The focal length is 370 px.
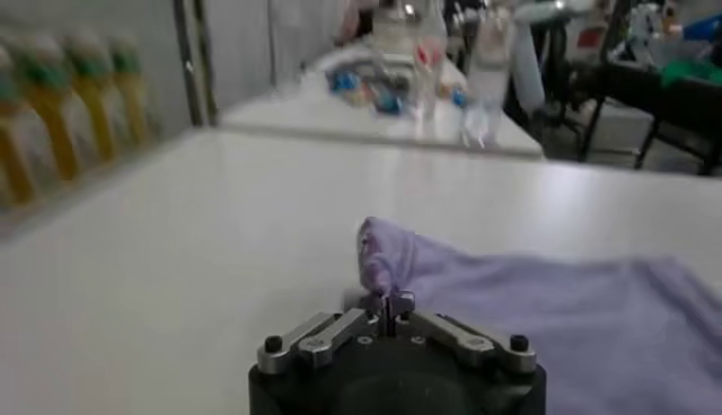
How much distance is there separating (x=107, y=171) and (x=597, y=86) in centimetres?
320.8

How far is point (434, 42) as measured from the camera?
756 millimetres

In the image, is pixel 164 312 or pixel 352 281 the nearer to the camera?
pixel 164 312

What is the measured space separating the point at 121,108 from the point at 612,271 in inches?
29.09

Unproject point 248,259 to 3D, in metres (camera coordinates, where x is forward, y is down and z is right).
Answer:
(0.332, 0.041, -0.100)

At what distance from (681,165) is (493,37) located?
343.4 centimetres

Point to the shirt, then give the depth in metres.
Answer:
(563, 305), 0.295 metres

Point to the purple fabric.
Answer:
(381, 262)

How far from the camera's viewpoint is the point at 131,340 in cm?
24.8

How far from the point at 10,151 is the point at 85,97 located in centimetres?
14.3

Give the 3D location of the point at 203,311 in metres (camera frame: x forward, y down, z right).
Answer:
(0.274, 0.073, -0.117)

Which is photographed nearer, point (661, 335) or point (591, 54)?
point (661, 335)

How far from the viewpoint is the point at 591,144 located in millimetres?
3342

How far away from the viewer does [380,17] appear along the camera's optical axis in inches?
79.99

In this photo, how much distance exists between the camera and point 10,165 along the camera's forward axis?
0.461 meters

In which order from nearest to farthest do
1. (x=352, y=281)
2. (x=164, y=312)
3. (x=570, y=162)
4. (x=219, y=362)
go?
(x=219, y=362), (x=164, y=312), (x=352, y=281), (x=570, y=162)

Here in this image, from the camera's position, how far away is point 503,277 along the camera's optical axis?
0.317 metres

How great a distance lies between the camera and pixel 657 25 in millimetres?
4678

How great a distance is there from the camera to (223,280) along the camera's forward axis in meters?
0.306
